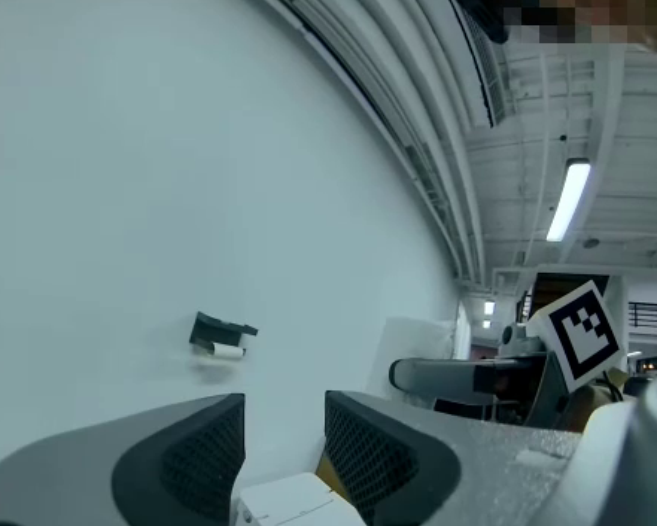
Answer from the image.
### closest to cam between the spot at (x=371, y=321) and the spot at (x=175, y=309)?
the spot at (x=175, y=309)

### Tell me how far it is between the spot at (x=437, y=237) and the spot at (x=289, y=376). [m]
2.82 metres

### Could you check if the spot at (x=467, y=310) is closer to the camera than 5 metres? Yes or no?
no

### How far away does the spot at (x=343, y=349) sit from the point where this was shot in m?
1.21 metres

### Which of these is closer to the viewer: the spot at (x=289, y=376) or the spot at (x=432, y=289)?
the spot at (x=289, y=376)

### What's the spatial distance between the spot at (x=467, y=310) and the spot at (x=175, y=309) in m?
7.01 metres

